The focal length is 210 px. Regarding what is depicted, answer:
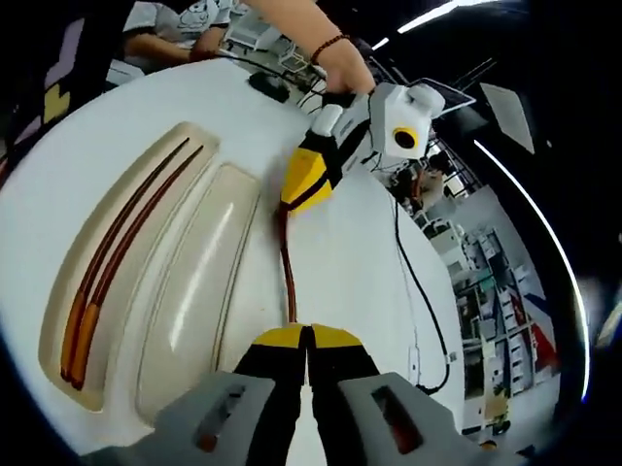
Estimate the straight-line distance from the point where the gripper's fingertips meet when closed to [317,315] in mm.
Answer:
67

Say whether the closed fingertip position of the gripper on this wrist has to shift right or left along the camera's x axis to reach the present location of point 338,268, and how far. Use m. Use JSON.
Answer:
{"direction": "right", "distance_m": 0.025}

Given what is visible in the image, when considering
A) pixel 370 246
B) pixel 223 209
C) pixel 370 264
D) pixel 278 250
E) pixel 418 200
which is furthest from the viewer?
pixel 418 200

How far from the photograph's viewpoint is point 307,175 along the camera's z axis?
162 millimetres

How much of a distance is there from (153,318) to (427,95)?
0.30 meters

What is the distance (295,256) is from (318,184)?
0.07 meters

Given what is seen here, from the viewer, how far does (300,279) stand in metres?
0.20

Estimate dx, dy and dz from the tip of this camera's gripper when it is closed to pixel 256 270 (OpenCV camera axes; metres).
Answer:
(-0.056, -0.023, 0.040)

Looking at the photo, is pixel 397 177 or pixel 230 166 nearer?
pixel 230 166

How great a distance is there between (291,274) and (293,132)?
26.9 cm

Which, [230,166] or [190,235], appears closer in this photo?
[190,235]

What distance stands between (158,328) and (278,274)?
0.11 metres

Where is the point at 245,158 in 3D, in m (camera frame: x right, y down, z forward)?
(-0.075, -0.086, 0.221)

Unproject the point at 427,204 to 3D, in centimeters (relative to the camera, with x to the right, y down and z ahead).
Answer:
(129.4, -30.5, 195.8)

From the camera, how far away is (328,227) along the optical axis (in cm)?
27.2

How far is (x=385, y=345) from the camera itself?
23.8 cm

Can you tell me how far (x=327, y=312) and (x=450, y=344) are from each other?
1.860 feet

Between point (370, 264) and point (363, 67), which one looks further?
point (370, 264)

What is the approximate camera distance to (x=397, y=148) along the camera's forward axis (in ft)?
0.63

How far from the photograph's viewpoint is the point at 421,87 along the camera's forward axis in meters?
0.15

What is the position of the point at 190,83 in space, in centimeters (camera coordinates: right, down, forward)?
(-18.1, -22.6, 21.0)

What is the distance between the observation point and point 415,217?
192.5 centimetres

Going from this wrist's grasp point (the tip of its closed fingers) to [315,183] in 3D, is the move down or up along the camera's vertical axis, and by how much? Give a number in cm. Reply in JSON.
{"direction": "up", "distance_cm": 10.0}

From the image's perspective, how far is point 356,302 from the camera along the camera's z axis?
0.780 ft

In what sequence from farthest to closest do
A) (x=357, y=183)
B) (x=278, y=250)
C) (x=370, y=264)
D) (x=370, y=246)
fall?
(x=357, y=183), (x=370, y=246), (x=370, y=264), (x=278, y=250)

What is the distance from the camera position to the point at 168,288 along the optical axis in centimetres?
11.0

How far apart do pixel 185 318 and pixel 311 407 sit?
130 millimetres
